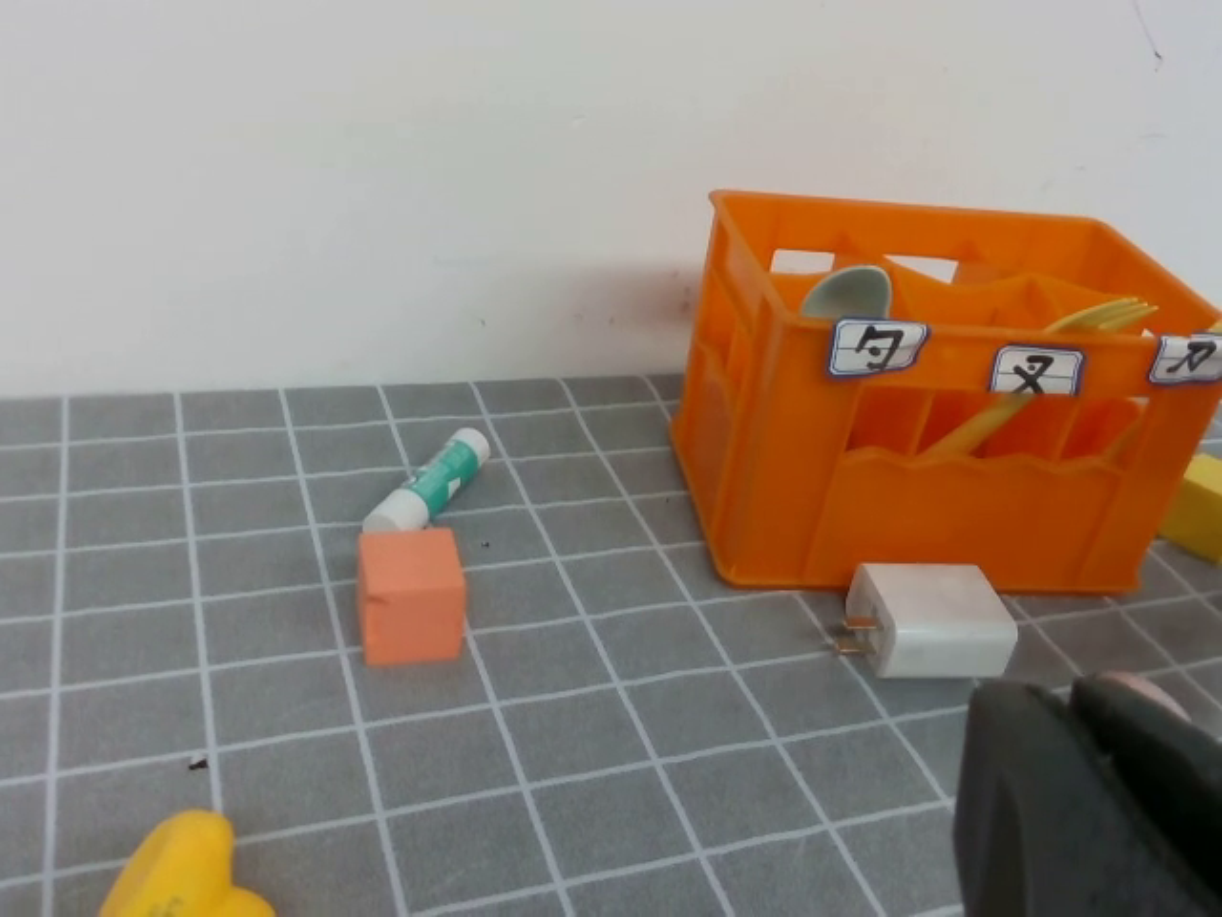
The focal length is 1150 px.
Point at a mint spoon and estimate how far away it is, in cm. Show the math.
Location: (848, 291)
Opposite edges: (807, 296), (891, 290)
Apparent span = √((891 − 807)² + (296 − 290)²) = 84 px
Physical span ≈ 3.2 cm
Distance from the camera = focal length × physical span / apparent span = 1150 × 3.2 / 84 = 43.8 cm
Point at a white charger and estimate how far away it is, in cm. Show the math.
Location: (930, 621)
Opposite edges: (844, 619), (1014, 622)
Apparent span = √((1014 − 844)² + (622 − 619)²) = 170 px
Physical span ≈ 6.7 cm
Distance from the camera = focal length × physical span / apparent span = 1150 × 6.7 / 170 = 45.3 cm
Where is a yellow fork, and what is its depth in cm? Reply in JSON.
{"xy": [1098, 316], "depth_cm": 46.2}
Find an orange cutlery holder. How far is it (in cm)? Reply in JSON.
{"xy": [919, 507], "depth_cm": 49.5}
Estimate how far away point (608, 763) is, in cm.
41.7
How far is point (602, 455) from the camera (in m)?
0.597
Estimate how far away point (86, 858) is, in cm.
36.3
